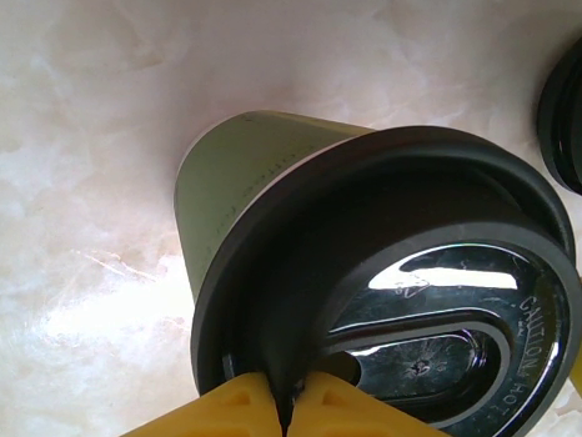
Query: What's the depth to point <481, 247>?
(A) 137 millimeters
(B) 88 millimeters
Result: B
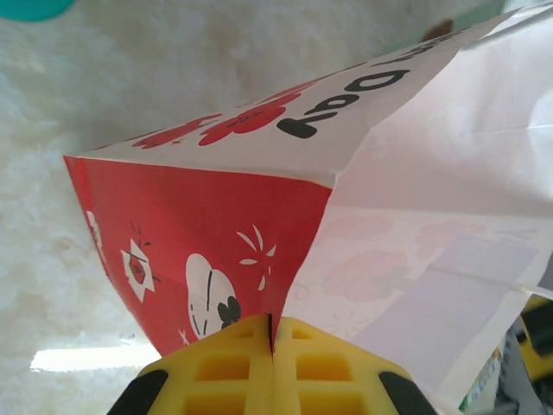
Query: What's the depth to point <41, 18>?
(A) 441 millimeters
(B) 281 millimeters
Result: B
